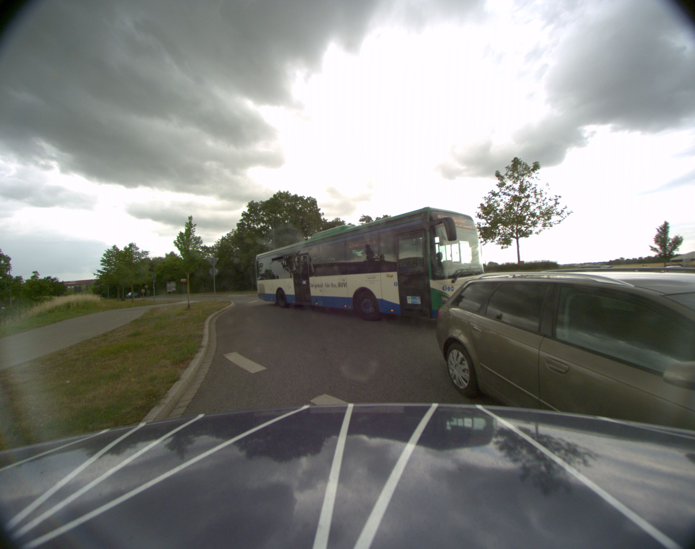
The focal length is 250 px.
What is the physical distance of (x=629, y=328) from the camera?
143cm

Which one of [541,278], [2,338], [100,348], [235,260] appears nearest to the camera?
[100,348]

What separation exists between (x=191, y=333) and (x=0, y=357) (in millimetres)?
4043

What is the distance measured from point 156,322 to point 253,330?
5.41 meters

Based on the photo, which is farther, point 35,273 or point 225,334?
point 35,273

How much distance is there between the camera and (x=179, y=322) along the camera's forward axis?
1027cm

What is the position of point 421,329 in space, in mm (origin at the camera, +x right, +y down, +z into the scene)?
(2042, 1521, 6794)

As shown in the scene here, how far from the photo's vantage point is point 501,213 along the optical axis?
678 inches

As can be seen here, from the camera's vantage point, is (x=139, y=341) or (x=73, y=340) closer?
(x=139, y=341)

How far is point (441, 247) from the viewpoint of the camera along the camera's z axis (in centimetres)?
519

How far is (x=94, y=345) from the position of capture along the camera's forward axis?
22.8 feet

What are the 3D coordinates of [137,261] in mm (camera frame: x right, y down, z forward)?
(-21740, -1290, 26182)

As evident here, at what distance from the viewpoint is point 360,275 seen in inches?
302

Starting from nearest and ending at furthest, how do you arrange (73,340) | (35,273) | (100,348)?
(100,348), (73,340), (35,273)

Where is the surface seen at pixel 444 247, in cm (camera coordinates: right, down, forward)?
(202, -55, 517)

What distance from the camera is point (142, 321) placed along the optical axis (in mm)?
10879

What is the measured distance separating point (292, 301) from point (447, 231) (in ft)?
26.2

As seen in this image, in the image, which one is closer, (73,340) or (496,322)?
(496,322)

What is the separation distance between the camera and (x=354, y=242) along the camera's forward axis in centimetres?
757

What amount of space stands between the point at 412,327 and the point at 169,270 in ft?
251

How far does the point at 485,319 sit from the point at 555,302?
2.24ft

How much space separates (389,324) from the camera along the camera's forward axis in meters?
7.69

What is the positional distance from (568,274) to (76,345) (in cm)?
1998
